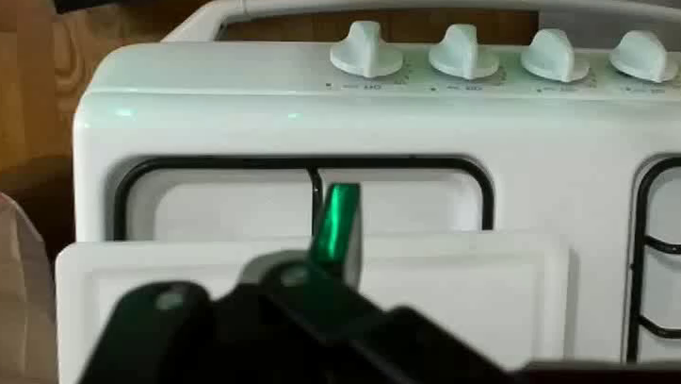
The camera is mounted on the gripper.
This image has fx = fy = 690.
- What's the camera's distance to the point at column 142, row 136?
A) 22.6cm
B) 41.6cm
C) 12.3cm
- B)
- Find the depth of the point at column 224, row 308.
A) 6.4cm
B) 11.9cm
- B)
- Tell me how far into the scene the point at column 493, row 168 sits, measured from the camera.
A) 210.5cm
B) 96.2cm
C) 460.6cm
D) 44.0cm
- D)
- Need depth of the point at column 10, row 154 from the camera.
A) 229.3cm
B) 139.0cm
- B)
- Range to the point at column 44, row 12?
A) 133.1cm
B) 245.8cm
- A)
